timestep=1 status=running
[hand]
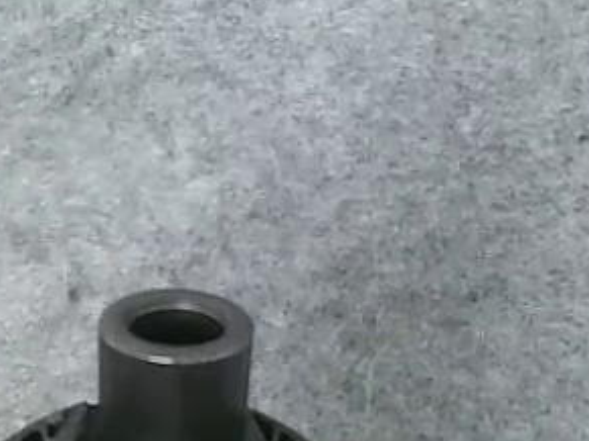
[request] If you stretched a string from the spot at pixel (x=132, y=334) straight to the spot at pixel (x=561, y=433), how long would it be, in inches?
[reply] The straight-line distance between the spot at pixel (x=132, y=334) and the spot at pixel (x=561, y=433) is 5.4 in.
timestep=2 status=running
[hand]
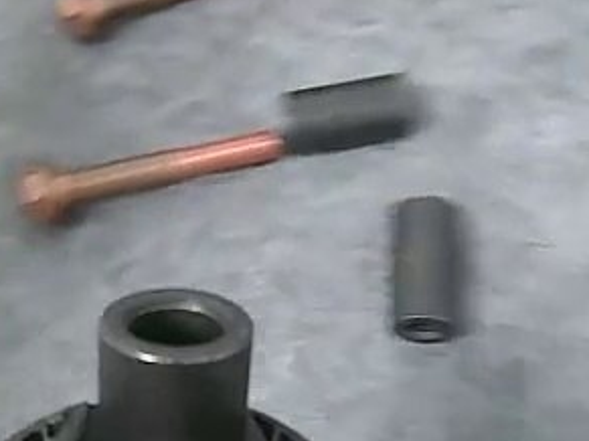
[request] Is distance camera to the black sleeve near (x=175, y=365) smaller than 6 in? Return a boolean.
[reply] True
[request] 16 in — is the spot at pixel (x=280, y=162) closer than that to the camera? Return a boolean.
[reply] True
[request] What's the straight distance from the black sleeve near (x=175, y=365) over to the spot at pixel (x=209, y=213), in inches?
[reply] The vector from the black sleeve near (x=175, y=365) to the spot at pixel (x=209, y=213) has a length of 6.1 in.
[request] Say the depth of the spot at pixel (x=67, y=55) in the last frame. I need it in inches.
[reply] The camera is separated from the spot at pixel (x=67, y=55) in the last frame by 11.6 in.
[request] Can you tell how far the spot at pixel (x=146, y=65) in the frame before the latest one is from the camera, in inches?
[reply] Looking through the camera, the spot at pixel (x=146, y=65) in the frame before the latest one is about 11.3 in away.
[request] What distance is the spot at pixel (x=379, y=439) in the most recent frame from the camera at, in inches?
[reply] The distance between the lens and the spot at pixel (x=379, y=439) in the most recent frame is 8.9 in.
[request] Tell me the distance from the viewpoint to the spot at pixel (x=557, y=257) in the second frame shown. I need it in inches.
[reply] The scene depth at the spot at pixel (x=557, y=257) in the second frame shown is 9.6 in.
